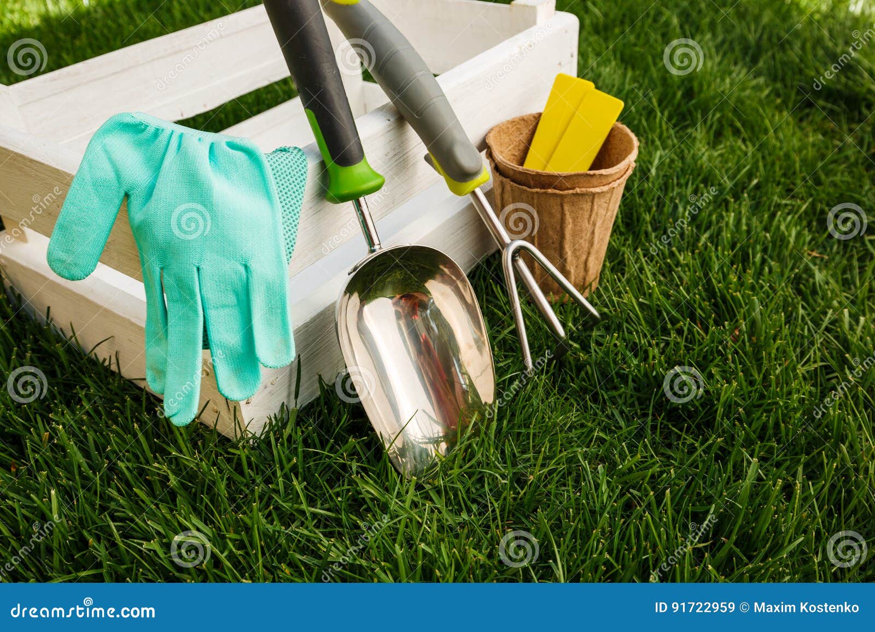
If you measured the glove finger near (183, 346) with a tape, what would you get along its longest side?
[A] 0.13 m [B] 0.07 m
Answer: B
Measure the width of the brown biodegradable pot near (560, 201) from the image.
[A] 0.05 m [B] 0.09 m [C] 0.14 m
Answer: B
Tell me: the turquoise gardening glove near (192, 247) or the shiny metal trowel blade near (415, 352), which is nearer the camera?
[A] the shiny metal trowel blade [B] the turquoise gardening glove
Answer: B
